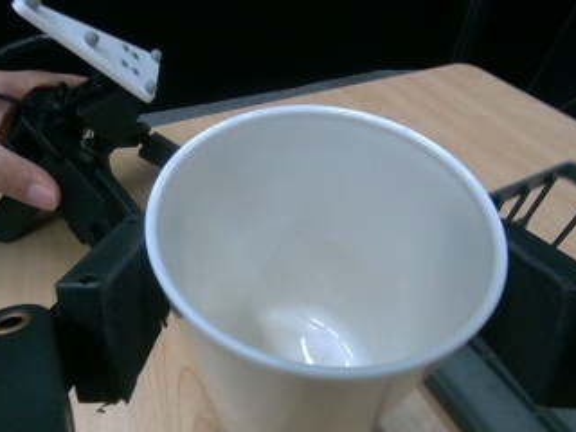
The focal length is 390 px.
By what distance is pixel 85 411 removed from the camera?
0.647 ft

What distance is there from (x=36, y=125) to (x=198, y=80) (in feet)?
3.427

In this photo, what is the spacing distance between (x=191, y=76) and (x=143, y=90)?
1033mm

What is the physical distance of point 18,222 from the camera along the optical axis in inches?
10.25

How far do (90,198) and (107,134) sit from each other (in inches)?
1.59

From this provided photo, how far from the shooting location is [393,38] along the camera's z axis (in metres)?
1.379

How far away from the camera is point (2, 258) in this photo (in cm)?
26.2

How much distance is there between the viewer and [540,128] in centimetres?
43.1

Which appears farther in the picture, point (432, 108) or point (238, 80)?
point (238, 80)

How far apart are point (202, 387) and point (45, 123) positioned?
0.168 metres

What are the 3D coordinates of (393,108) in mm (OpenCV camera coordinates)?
(118, -120, 443)

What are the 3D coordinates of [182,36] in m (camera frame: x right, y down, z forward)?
(-0.289, -0.491, 1.057)

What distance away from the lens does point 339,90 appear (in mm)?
467

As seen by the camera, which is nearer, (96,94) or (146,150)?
(96,94)

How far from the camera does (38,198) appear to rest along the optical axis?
8.16 inches

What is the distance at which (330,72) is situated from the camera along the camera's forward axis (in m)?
1.369

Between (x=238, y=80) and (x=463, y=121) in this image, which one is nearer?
(x=463, y=121)

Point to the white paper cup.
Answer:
(324, 270)
